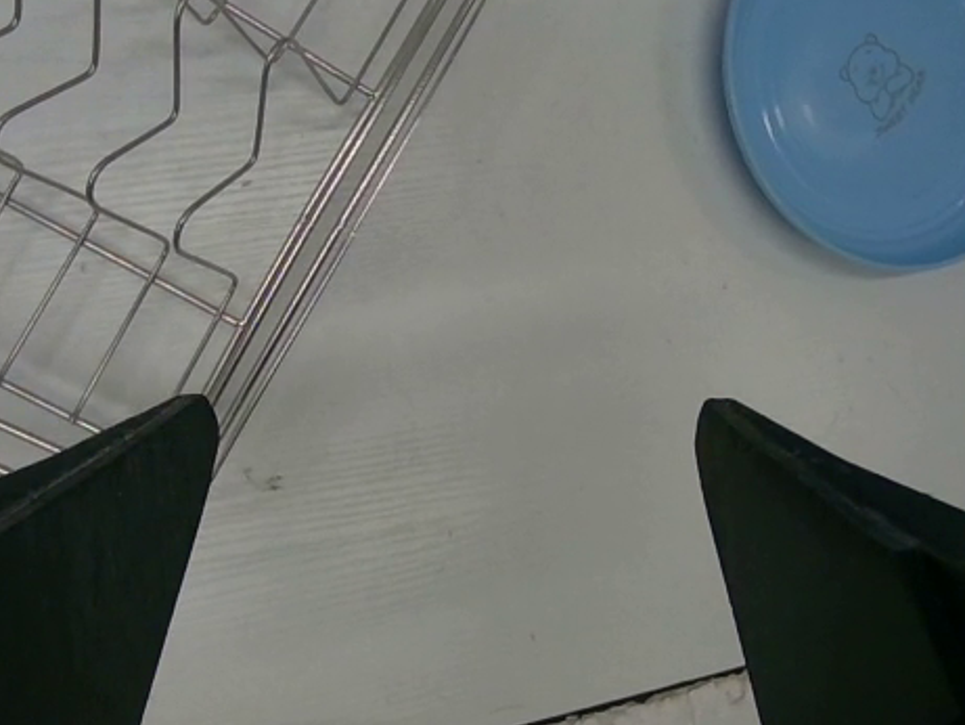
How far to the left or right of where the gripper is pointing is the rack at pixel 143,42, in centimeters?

left 13.5

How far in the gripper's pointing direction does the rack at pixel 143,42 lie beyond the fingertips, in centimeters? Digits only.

21.4

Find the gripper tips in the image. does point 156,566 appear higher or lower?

lower

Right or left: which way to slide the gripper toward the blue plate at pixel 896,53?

right

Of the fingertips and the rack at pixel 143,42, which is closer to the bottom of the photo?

the fingertips

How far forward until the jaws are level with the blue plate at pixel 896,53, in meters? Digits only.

0.286

